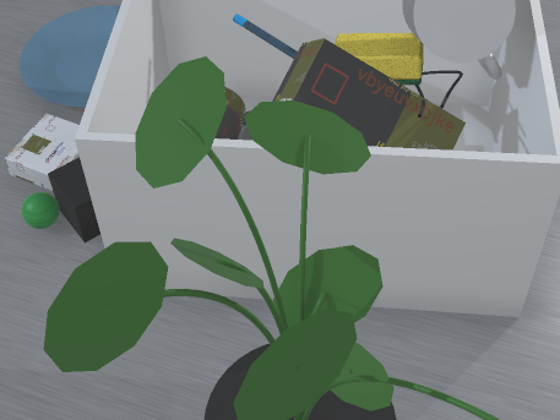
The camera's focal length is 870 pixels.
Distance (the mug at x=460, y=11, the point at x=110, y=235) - 382 mm
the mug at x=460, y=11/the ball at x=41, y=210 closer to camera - the mug
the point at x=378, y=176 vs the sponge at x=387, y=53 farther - the sponge at x=387, y=53
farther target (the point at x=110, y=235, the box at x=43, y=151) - the box at x=43, y=151
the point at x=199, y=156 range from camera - 509 mm
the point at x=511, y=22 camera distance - 780 mm
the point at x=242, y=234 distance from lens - 801 mm
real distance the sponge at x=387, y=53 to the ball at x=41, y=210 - 396 mm
